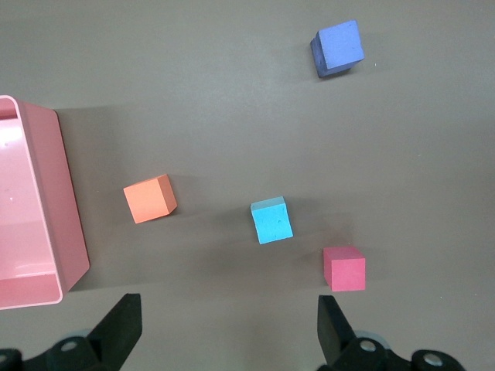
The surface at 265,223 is sixty-two millimetres above the table.
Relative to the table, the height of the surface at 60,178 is thirty-five millimetres.
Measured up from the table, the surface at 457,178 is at zero millimetres.
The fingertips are three hundred eighty-eight millimetres off the table.
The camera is five hundred thirty-nine millimetres above the table.
